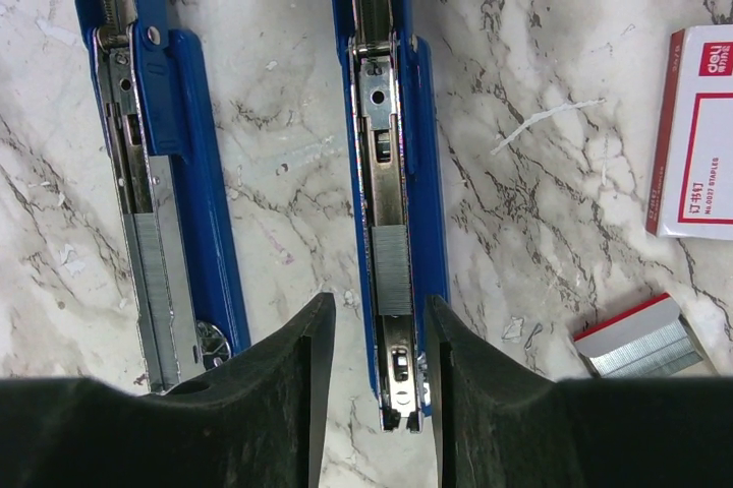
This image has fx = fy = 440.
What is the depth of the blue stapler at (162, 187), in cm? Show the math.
Actual size ≈ 3.9 cm
Edge pixels: (118, 196), (222, 176)
Size in pixels = √((222 - 118)² + (196 - 176)²) = 106 px
Depth = focal length · actual size / size in pixels = 440 · 3.9 / 106 = 16.2 cm
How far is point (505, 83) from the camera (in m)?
0.160
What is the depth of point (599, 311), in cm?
17.4
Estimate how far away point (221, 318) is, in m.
0.193
